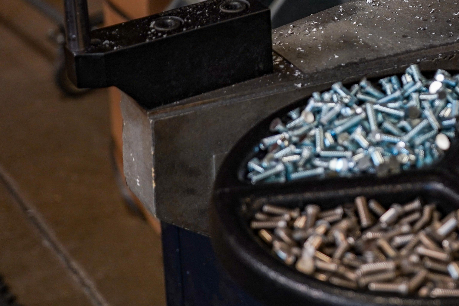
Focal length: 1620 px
The z-distance from the camera to the black metal clamp block at (178, 51) is 1.4 m.
The z-distance from the camera to the silver bolt pile at (397, 247) is 1.2 m.
The z-distance from the camera to the black divided parts tray at (454, 189) is 1.3 m.
The z-distance from the camera to the point at (168, 64) is 1.4 m.
